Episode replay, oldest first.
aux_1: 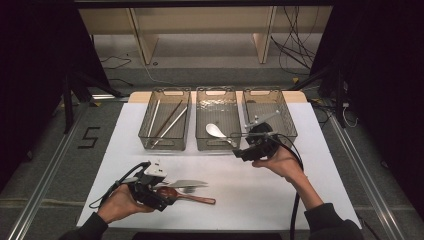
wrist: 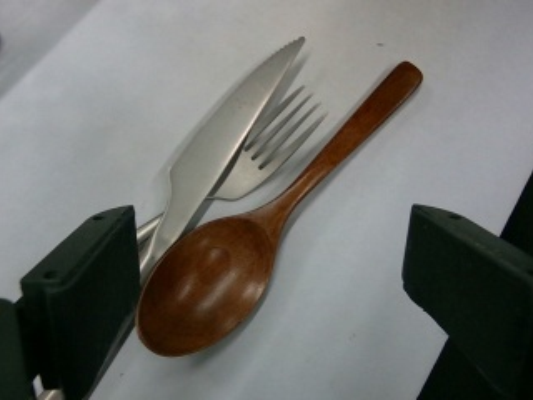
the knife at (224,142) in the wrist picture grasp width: 2 cm
